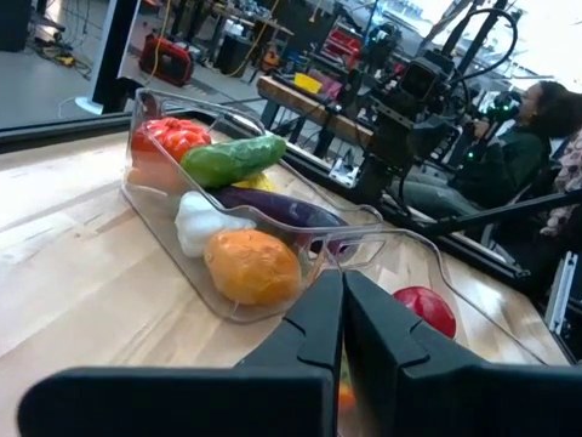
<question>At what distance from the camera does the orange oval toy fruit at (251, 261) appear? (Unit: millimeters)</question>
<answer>321 millimeters.</answer>
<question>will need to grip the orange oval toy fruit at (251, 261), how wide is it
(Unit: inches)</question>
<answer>3.1 inches.</answer>
